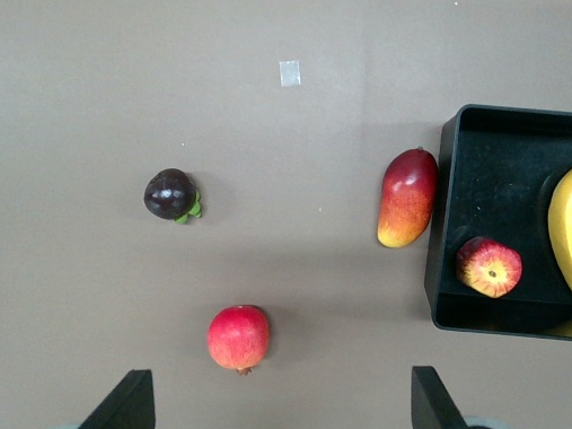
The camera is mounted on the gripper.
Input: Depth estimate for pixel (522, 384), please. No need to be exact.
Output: 57 cm.
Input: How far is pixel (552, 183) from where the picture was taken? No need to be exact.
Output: 53 cm.
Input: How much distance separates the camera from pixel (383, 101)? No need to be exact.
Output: 53 cm.
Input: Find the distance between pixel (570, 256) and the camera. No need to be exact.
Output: 49 cm.
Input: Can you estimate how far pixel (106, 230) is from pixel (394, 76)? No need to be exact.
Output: 42 cm.
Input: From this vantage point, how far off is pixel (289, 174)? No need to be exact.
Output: 56 cm.
